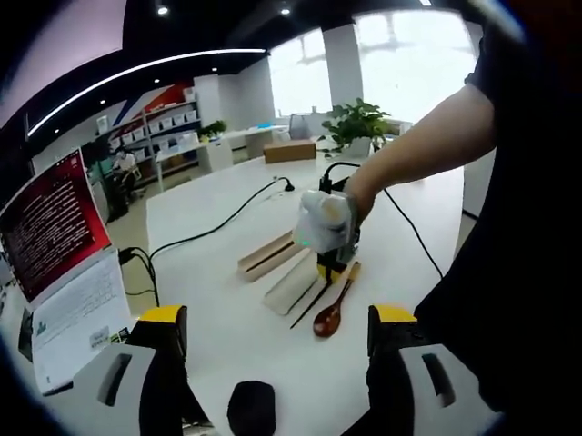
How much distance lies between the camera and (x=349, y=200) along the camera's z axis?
0.23 metres

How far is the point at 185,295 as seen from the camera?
340mm

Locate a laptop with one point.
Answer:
(58, 272)

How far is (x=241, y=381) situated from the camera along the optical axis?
18.8 cm

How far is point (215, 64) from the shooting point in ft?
11.12

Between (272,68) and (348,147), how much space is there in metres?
3.81

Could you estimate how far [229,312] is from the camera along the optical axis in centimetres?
30.4

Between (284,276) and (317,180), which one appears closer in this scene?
(284,276)

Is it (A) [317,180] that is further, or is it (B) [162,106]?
(B) [162,106]

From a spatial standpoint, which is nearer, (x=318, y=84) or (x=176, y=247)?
(x=176, y=247)

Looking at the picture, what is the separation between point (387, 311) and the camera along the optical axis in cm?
9.2

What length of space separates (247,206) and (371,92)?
262.8cm

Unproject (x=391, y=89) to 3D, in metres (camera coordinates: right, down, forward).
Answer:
(1.401, -1.728, 1.804)

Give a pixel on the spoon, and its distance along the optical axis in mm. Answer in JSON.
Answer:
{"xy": [329, 315], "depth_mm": 262}

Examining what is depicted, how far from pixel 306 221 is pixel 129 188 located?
14.208 feet

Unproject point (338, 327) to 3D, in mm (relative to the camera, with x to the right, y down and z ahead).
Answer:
(83, 167, 259)

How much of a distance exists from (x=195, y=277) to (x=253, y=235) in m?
0.18

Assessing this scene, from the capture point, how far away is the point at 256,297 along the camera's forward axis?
0.33 meters

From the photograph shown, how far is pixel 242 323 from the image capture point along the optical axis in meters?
0.28
